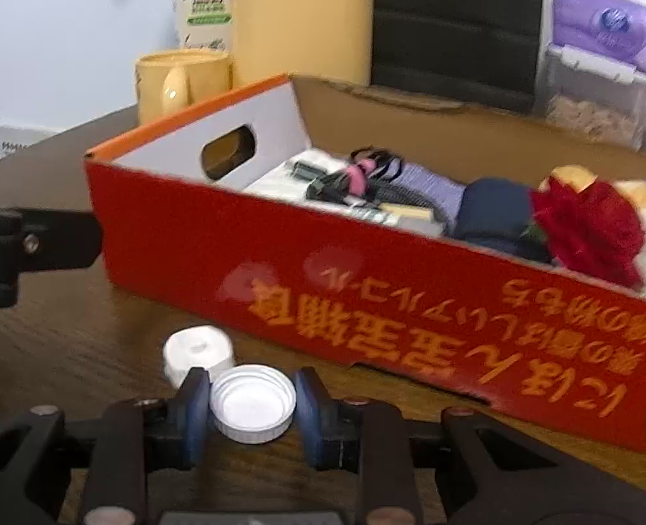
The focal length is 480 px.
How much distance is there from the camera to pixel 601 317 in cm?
13.8

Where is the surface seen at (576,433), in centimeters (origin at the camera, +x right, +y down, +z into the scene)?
(10.5, 6.8, 16.6)

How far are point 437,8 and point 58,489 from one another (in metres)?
0.527

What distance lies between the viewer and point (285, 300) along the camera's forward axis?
185mm

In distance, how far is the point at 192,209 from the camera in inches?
7.03

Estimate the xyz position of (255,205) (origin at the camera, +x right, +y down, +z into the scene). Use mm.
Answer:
(-24, -20, 166)

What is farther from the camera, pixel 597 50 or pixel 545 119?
pixel 545 119

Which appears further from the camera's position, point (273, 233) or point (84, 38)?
point (84, 38)

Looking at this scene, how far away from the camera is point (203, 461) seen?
0.151 m

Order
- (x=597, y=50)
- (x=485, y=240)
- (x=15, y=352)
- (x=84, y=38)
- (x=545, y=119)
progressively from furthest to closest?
(x=84, y=38) → (x=545, y=119) → (x=597, y=50) → (x=485, y=240) → (x=15, y=352)

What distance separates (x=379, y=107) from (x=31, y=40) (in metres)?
0.933

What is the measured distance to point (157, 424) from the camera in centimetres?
9.0

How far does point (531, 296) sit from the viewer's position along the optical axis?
14.5 cm

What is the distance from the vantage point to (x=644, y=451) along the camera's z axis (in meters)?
0.157

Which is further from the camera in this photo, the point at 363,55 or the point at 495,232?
the point at 363,55

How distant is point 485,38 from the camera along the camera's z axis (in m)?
0.446

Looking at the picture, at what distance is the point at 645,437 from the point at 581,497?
13.9cm

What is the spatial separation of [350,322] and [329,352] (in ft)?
0.069

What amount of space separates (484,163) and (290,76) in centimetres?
16.9

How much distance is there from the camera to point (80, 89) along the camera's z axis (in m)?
0.858

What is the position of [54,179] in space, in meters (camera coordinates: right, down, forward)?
(-0.219, -0.070, 0.345)

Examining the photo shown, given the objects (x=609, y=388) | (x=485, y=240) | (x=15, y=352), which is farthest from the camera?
(x=485, y=240)

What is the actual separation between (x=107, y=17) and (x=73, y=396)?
2.731 ft
